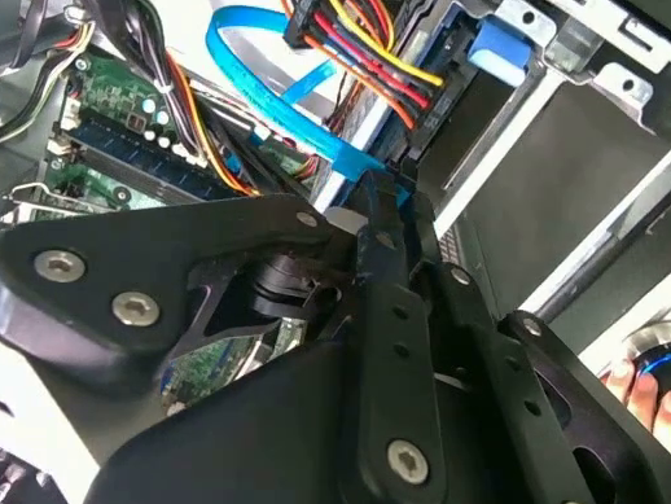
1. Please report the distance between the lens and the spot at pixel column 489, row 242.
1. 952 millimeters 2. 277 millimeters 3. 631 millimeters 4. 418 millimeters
2. 277 millimeters
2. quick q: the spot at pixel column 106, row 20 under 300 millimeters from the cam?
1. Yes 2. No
1. Yes
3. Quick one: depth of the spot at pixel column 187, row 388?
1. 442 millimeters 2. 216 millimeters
1. 442 millimeters
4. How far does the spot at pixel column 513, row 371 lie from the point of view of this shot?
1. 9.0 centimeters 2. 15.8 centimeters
1. 9.0 centimeters
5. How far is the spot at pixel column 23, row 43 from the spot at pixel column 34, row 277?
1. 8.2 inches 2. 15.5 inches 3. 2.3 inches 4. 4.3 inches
1. 8.2 inches
